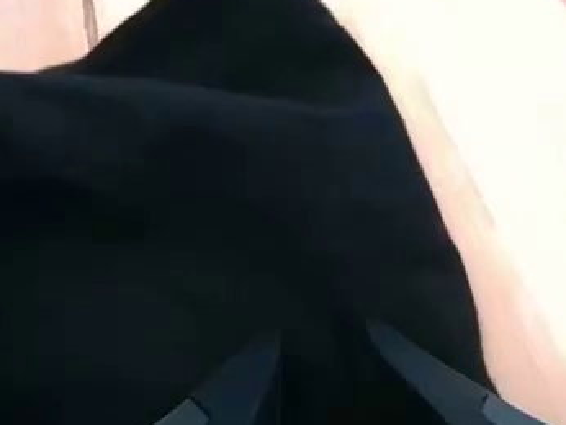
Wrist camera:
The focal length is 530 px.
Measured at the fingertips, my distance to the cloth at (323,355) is 0.2 cm.
